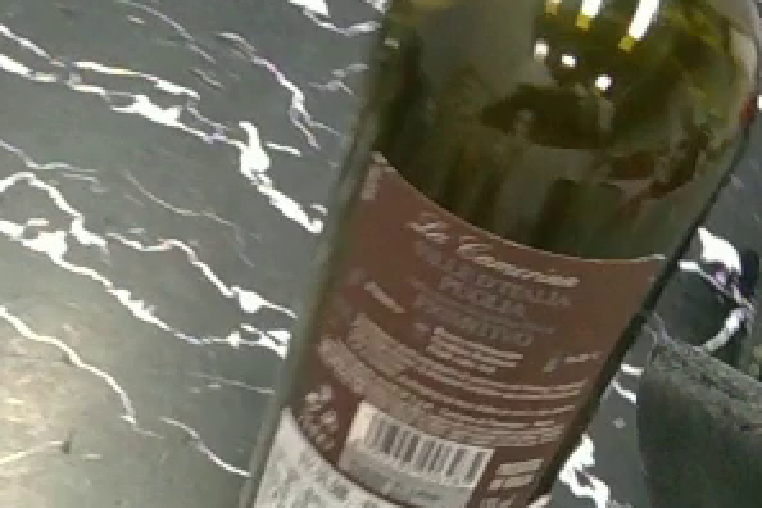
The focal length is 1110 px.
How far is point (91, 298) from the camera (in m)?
0.363
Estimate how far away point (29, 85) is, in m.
0.393
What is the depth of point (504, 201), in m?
0.194
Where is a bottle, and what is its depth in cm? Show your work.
Position in the image: (568, 47)
Opposite edges: (367, 83), (719, 186)
Apparent size = √((719 - 367)² + (186 - 83)²) = 367 px
Physical size ≈ 6.6 cm
Depth = focal length × physical size / apparent size = 1110 × 6.6 / 367 = 20.0 cm
